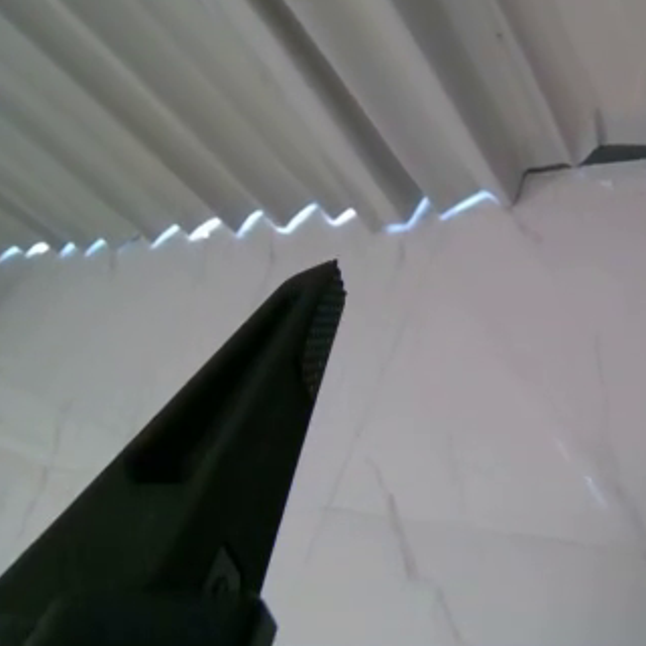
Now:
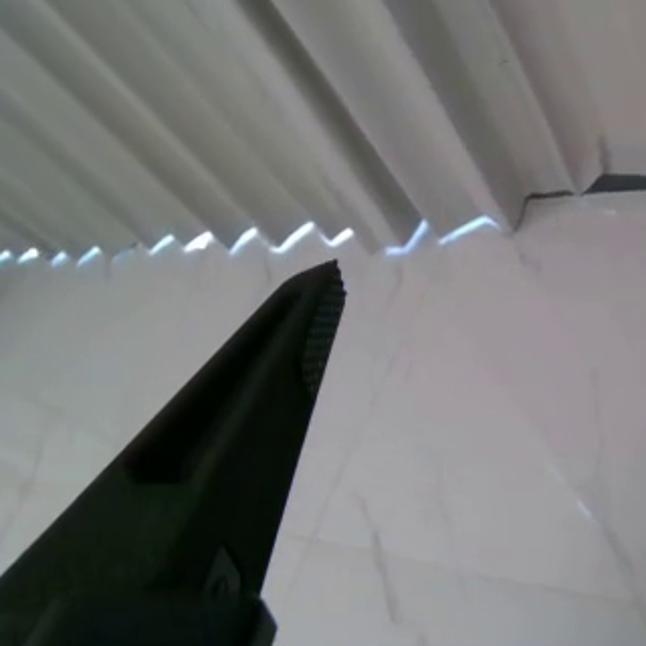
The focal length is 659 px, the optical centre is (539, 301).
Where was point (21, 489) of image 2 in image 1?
[40, 474]
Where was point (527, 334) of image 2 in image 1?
[530, 303]
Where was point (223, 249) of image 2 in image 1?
[229, 233]
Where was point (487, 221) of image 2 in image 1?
[486, 195]
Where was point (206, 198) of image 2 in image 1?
[212, 181]
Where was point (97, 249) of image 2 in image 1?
[103, 241]
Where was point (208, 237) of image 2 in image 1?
[214, 223]
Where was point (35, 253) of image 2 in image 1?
[43, 246]
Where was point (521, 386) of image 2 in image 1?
[526, 353]
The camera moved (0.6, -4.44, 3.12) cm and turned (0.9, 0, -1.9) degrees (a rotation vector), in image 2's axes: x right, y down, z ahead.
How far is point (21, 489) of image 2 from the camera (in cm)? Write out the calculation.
In image 1: (40, 474)
Lens distortion: too large to triangulate
Depth by eye ~ 160.3 cm
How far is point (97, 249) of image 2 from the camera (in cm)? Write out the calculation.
In image 1: (103, 241)
Lens distortion: too large to triangulate
Depth by eye ~ 217.5 cm
